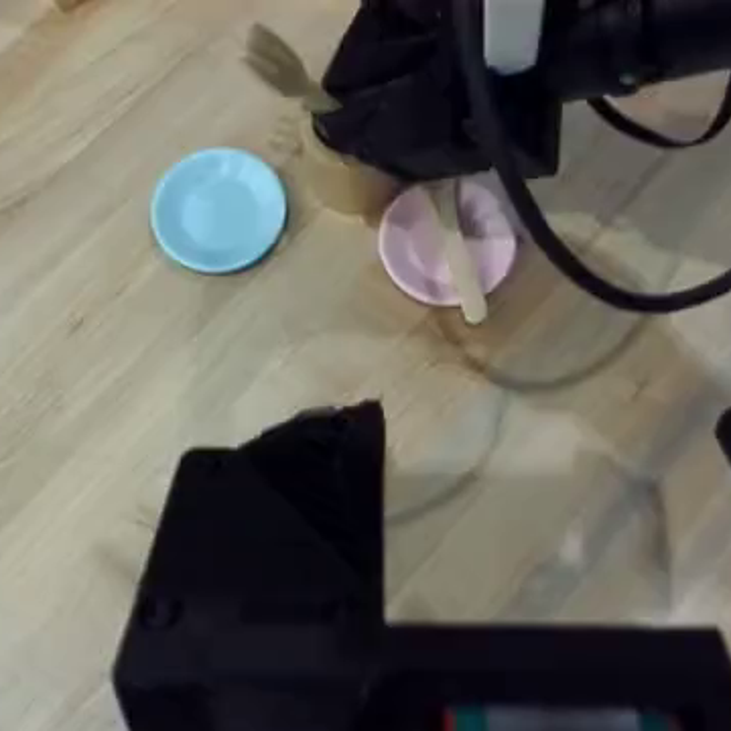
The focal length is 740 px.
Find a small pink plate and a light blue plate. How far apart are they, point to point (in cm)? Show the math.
Small pink plate: at (413, 254), depth ~ 43.5 cm
Light blue plate: at (218, 200), depth ~ 44.4 cm
Offset across the image ~ 12.2 cm
Depth offset = 44.4 - 43.5 = 0.9 cm
Total distance = sqrt(offset across the image**2 + depth offset**2) = sqrt(12.2**2 + 0.9**2) = 12.2 cm
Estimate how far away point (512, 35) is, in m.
0.268
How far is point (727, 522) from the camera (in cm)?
40.2
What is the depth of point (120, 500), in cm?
40.7
